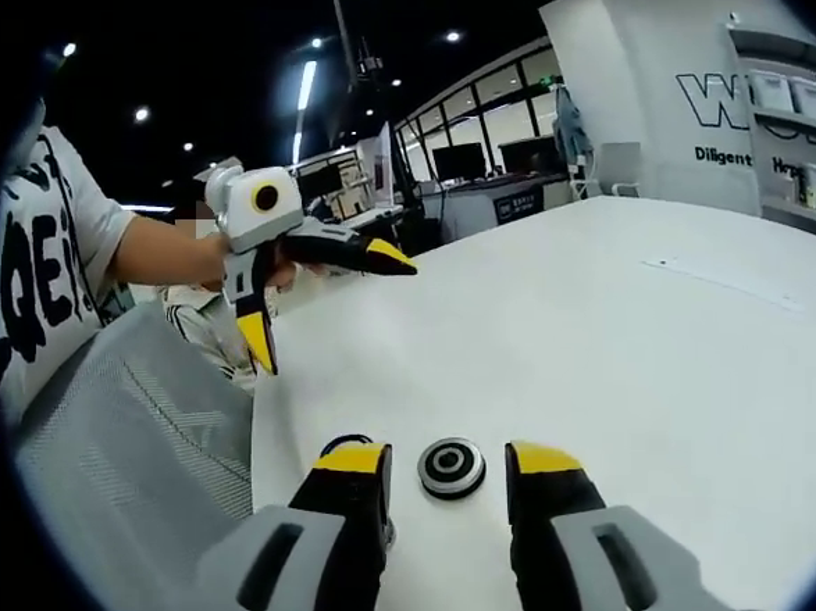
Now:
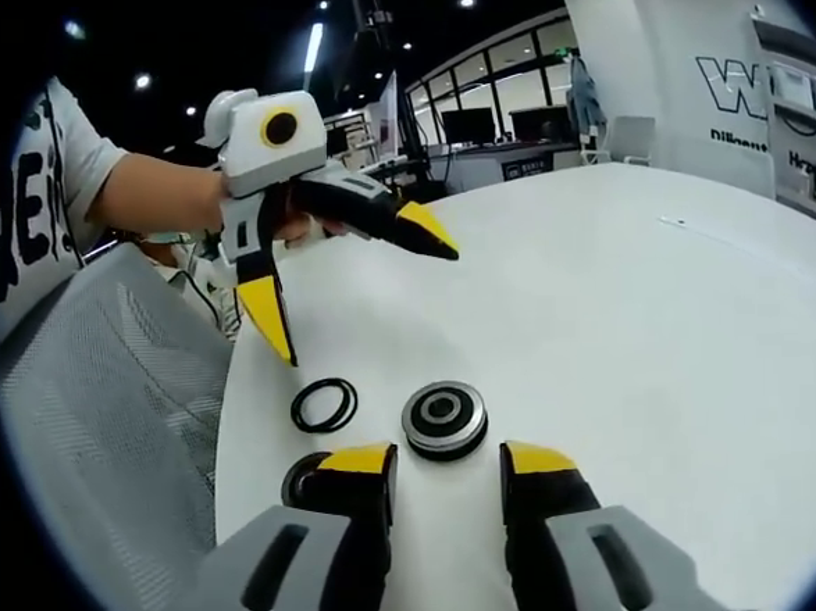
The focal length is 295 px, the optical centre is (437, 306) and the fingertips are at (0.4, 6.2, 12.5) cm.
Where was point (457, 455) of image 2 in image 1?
[462, 494]
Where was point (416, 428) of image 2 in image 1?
[429, 475]
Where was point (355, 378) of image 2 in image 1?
[368, 430]
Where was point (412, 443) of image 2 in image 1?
[425, 485]
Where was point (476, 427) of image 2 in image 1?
[476, 472]
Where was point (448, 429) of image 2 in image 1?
[454, 476]
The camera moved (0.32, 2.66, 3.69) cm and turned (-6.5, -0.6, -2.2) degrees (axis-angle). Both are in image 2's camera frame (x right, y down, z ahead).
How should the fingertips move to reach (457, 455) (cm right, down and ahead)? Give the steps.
Match in image 1: (462, 494)
Lens distortion: too large to triangulate
Estimated depth ≈ 13.1 cm
Right of the camera ≈ 1.0 cm
Down from the camera ≈ 7.3 cm
Offset = (right, down, depth) − fingertips = (1.0, 7.3, 13.1) − (0.4, 6.2, 12.5) = (0.6, 1.1, 0.6) cm
Between the fingers? maybe
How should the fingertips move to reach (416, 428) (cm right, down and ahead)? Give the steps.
Match in image 1: (429, 475)
Lens distortion: too large to triangulate
Estimated depth ≈ 13.6 cm
Right of the camera ≈ -1.1 cm
Down from the camera ≈ 6.0 cm
Offset = (right, down, depth) − fingertips = (-1.1, 6.0, 13.6) − (0.4, 6.2, 12.5) = (-1.5, -0.2, 1.1) cm
Between the fingers? maybe
